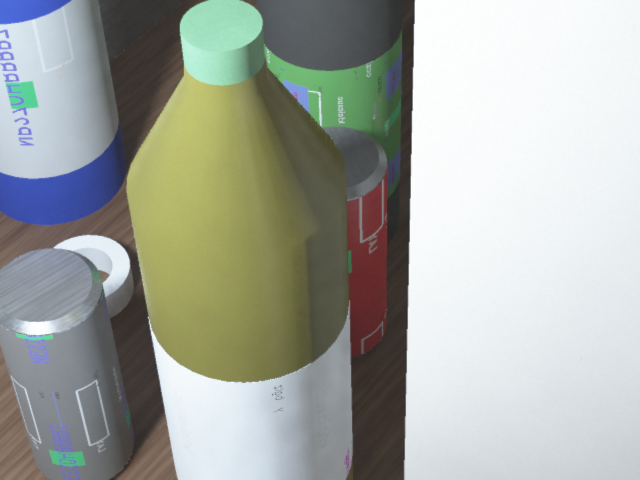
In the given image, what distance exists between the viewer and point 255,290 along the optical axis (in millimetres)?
586

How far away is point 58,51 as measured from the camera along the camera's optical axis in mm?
818

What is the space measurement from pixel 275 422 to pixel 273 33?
0.22m

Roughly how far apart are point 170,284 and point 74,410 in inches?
6.19

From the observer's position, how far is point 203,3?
552 millimetres

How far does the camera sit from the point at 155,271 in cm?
60.0

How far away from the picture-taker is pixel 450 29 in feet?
1.18

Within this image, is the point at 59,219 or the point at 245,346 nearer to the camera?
the point at 245,346

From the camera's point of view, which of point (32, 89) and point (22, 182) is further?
point (22, 182)

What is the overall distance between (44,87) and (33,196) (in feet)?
0.28

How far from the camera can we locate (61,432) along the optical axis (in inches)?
29.08

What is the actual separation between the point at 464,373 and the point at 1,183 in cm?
49.9

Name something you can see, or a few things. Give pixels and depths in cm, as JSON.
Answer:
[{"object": "can", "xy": [64, 365], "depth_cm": 70.1}]

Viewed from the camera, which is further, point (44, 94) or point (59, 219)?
point (59, 219)

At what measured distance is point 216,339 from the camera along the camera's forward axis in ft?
2.00

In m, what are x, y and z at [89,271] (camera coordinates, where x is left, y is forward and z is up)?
(0.108, 0.702, -0.015)

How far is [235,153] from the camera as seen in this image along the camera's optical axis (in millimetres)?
558

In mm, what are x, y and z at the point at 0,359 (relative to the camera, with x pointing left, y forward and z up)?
(178, 839, -67)
